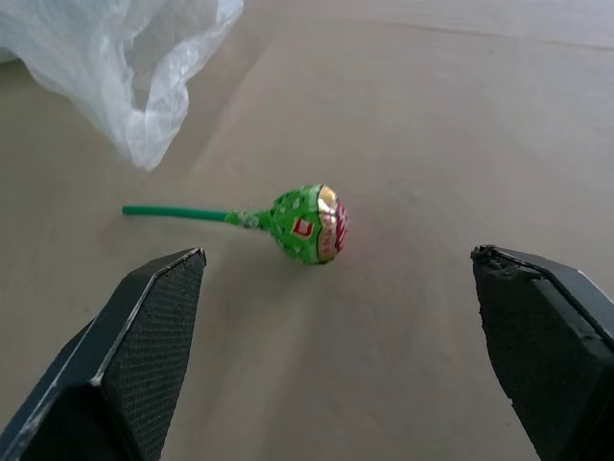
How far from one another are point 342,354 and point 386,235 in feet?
0.142

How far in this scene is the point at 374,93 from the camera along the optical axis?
177 mm

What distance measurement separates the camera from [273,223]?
12.0 cm

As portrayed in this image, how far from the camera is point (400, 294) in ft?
0.376

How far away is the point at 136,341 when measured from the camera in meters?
0.064

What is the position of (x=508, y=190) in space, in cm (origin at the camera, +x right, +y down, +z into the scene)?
(7.5, -1.4, 13.6)

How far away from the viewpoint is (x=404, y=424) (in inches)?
3.55

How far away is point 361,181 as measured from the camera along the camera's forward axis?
145 millimetres

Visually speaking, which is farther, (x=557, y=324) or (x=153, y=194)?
(x=153, y=194)

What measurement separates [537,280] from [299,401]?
0.214 feet

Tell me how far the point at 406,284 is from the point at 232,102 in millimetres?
118

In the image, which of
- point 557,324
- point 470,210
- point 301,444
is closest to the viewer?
point 557,324

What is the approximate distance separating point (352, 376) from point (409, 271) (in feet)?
0.121

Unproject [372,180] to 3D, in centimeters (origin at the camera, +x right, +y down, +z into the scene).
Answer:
(2.7, -1.9, 14.5)

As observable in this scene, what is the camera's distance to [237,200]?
0.144 m

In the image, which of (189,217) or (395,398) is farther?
(189,217)

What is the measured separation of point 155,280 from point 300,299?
0.178 ft

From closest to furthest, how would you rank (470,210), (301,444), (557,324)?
1. (557,324)
2. (301,444)
3. (470,210)

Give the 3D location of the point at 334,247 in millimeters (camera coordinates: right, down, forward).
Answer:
(10, 5, 121)

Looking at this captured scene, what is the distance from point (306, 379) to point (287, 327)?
0.054 ft

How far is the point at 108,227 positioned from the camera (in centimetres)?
14.1

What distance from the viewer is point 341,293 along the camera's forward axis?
119 millimetres
